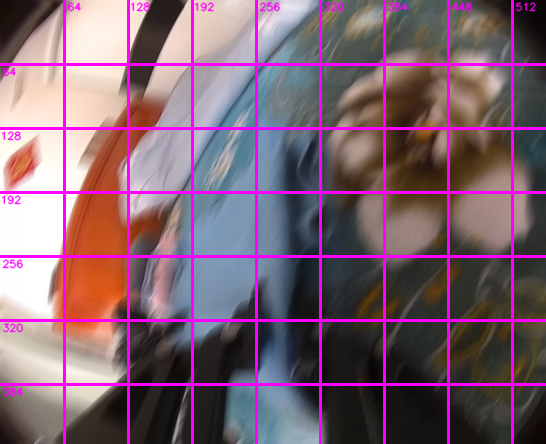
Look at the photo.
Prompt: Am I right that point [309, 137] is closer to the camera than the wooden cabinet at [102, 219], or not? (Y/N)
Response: Y

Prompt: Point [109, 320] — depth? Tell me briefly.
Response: The distance between the lens and point [109, 320] is 29.8 inches.

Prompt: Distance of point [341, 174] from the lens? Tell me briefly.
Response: From the lens, point [341, 174] is about 5.4 inches away.

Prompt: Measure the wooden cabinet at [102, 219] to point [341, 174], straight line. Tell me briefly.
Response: distance from the wooden cabinet at [102, 219] to point [341, 174] is roughly 48.6 inches

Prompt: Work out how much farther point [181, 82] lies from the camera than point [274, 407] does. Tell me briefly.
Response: Point [181, 82] sits deeper in the scene than point [274, 407], by 35.0 inches.

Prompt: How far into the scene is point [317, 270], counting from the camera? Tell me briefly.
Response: From the lens, point [317, 270] is about 5.5 inches away.

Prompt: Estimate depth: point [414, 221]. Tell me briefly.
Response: The camera sees point [414, 221] at a depth of 3.5 inches.

